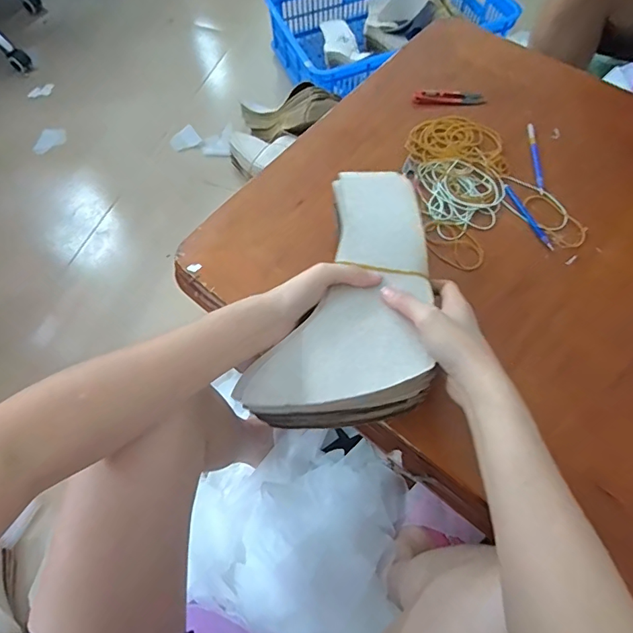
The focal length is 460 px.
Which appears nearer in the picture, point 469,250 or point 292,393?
point 292,393

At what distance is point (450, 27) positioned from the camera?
74.5cm

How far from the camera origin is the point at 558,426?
46.8cm

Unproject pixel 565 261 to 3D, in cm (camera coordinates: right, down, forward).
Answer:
(29.2, -6.5, 55.3)

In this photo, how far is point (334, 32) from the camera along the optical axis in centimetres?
132.9

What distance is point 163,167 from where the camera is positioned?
47.54 inches

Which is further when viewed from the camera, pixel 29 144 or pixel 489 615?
pixel 29 144

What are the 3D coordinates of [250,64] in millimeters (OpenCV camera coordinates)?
(-205, -778, 1429)

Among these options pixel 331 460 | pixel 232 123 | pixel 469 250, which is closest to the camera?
pixel 469 250

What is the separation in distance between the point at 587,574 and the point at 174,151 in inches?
48.82

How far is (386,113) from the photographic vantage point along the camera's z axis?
0.66 meters

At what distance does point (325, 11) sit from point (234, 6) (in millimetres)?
409

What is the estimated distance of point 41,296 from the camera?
1065 mm

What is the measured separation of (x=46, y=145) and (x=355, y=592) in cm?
133.4

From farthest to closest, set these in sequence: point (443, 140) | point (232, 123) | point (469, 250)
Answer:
point (232, 123) → point (443, 140) → point (469, 250)

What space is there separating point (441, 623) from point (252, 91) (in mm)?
1508

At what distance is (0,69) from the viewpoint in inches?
55.00

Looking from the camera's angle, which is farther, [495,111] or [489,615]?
[495,111]

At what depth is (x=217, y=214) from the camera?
0.59m

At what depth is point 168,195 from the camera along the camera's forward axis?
1.17 metres

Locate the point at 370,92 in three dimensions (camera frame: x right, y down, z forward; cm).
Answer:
(7.8, -32.5, 67.8)

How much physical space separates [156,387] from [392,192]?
297 millimetres

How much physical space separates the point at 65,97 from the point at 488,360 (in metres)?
1.47
